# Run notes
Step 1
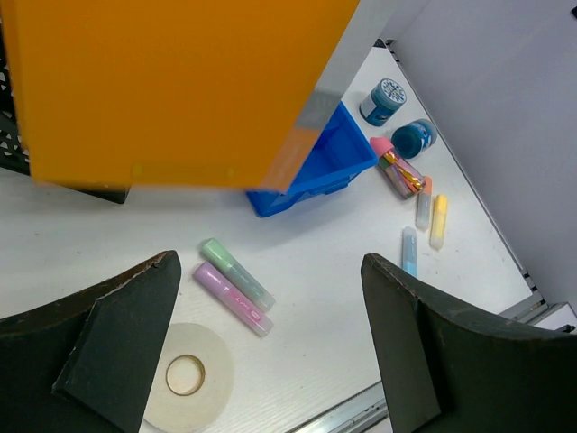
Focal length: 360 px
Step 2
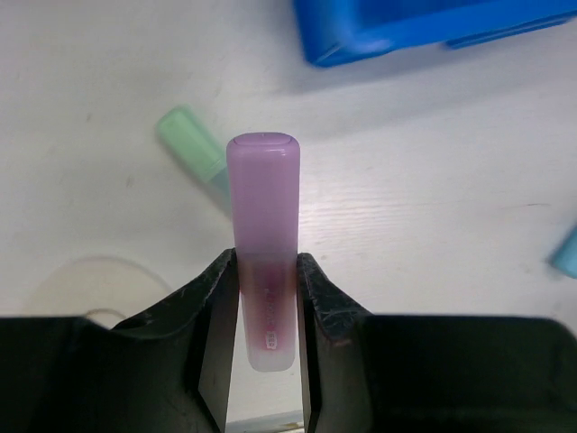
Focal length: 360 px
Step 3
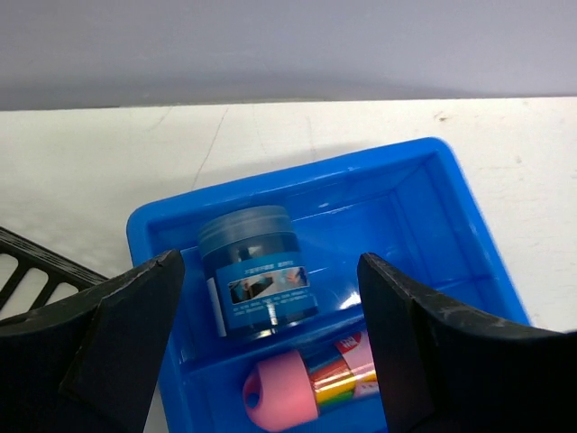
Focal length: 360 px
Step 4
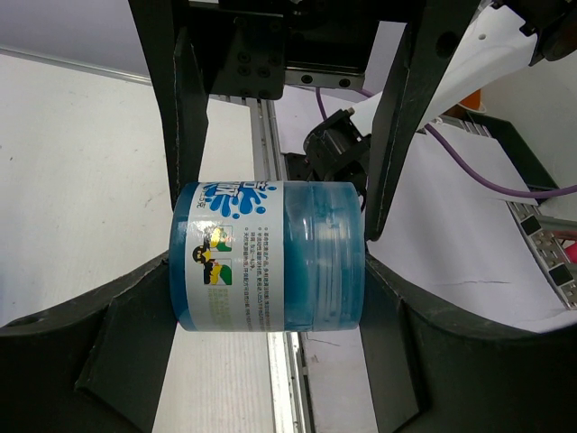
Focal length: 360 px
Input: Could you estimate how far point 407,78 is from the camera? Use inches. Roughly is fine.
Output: Approx. 5 inches
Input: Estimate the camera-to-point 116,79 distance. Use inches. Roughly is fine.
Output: Approx. 22 inches
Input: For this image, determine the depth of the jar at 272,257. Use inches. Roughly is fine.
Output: Approx. 5 inches
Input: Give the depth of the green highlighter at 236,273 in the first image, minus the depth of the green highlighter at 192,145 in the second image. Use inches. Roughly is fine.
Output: 9 inches
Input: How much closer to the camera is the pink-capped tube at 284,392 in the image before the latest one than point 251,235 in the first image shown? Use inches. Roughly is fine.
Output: 12 inches
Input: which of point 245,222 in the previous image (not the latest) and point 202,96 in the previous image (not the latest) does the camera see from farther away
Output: Point 202,96 in the previous image (not the latest)
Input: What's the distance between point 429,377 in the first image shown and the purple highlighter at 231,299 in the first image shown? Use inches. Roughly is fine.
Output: Approx. 15 inches
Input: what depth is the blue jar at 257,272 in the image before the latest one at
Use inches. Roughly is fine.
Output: Approx. 8 inches
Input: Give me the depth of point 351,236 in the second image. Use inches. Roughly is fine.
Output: Approx. 10 inches
